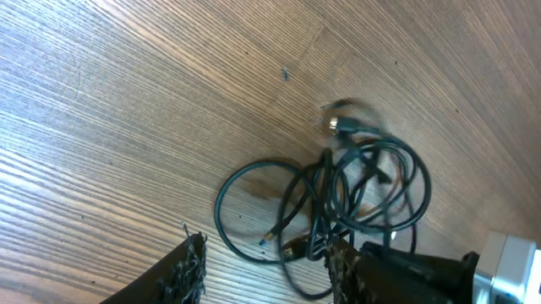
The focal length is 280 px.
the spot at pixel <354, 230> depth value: 13 inches
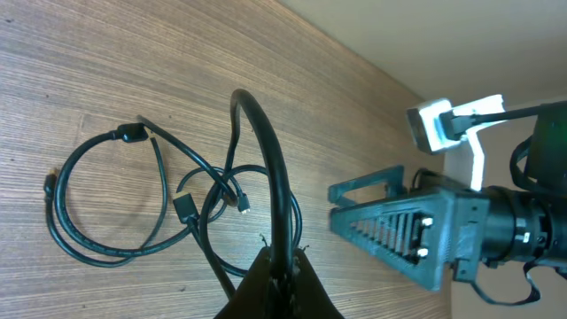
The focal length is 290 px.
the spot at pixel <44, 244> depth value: 11 inches
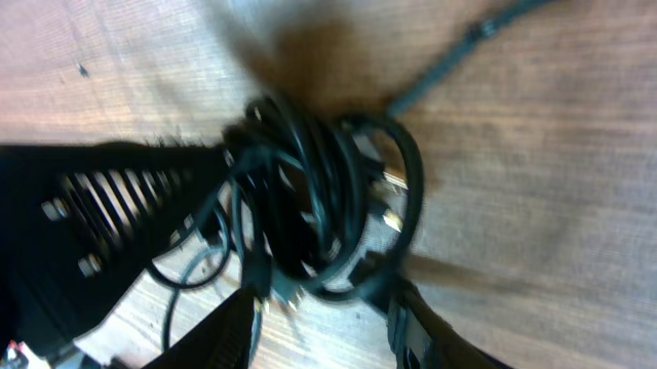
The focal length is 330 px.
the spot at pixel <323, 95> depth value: 6 inches
